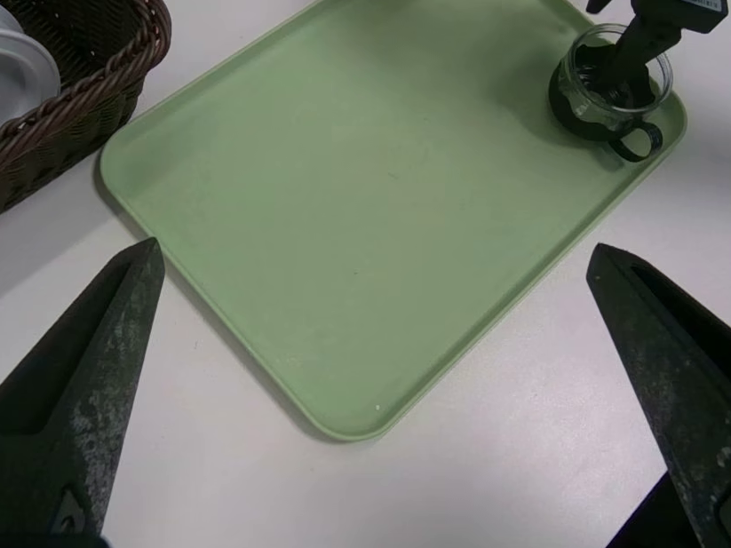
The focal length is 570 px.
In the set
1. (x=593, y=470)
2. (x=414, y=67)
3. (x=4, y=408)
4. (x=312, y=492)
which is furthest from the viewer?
(x=414, y=67)

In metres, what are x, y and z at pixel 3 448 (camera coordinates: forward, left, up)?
(0.069, 0.046, -0.022)

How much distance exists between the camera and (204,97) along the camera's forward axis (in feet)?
1.362

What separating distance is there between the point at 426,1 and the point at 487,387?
316 millimetres

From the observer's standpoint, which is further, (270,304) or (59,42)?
(59,42)

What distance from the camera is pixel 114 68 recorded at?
30.5cm

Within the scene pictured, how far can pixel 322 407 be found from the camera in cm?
35.3

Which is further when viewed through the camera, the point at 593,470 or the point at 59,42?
the point at 59,42

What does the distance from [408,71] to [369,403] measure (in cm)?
25.6

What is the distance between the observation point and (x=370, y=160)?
0.416 metres

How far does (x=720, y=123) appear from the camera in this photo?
1.554 feet

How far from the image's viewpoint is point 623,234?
42.7cm

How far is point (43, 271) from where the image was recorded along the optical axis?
14.15 inches

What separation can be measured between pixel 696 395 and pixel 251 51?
0.409m

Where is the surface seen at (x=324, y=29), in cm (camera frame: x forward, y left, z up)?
(45.0, 3.3, 19.2)

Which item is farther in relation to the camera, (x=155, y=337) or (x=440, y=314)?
(x=440, y=314)

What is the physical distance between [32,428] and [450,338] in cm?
32.4

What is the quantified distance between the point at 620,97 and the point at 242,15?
0.294 metres

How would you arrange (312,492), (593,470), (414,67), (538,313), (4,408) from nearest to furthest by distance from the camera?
(4,408) < (312,492) < (593,470) < (538,313) < (414,67)

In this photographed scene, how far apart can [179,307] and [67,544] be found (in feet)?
1.041

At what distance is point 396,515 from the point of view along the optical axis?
1.115ft

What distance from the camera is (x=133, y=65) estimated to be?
307mm

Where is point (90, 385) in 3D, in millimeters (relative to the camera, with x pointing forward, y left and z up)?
(81, 40, -16)
